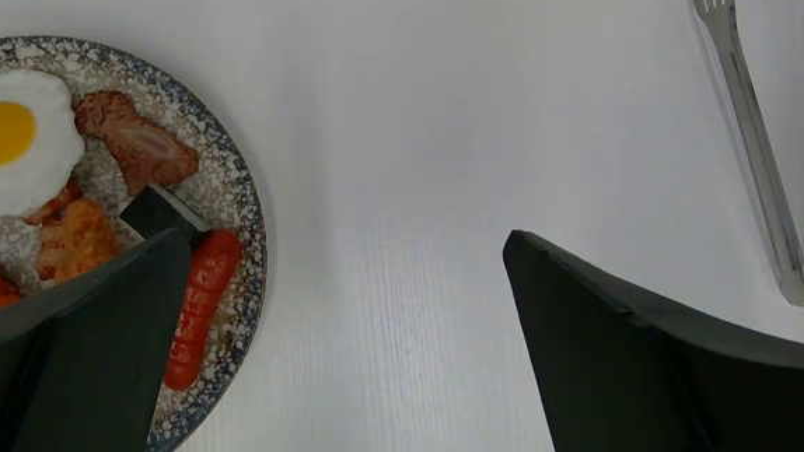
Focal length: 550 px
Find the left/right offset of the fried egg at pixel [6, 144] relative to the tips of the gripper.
19.9 cm left or so.

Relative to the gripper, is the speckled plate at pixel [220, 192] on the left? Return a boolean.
True

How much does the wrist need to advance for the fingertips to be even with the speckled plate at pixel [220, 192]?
12.9 cm forward.

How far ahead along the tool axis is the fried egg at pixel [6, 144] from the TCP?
Something like 13.1 cm.

